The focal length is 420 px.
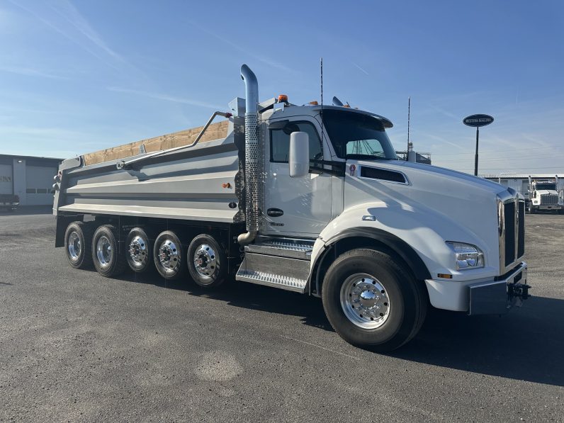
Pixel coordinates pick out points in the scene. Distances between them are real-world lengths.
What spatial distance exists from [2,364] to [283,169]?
378 centimetres

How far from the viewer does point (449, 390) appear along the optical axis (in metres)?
3.51

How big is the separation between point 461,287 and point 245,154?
131 inches

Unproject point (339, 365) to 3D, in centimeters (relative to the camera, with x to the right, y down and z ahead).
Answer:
(55, 149, 402)

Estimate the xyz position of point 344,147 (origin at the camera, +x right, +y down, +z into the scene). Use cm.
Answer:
(79, -80, 525)

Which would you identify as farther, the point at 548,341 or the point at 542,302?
the point at 542,302

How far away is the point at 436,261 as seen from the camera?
160 inches

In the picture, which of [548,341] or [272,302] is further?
[272,302]

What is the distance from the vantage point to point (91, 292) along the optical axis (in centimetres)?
714

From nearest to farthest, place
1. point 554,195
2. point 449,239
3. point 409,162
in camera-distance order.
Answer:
point 449,239
point 409,162
point 554,195

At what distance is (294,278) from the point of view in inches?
207

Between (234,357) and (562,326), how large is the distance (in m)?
4.12

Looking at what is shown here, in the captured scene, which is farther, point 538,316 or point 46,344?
point 538,316

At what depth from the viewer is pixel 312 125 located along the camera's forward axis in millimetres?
5316

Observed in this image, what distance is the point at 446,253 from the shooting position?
13.2ft

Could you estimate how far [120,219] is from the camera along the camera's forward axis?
328 inches

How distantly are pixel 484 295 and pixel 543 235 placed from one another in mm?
14272

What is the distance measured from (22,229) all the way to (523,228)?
63.6 feet

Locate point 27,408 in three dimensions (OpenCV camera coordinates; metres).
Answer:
(-1.98, 1.53, 3.25)

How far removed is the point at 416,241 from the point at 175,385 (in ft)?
8.66

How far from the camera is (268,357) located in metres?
4.22

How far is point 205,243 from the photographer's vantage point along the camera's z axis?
6.50 metres

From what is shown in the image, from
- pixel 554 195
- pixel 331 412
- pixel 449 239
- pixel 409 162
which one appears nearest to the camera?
pixel 331 412
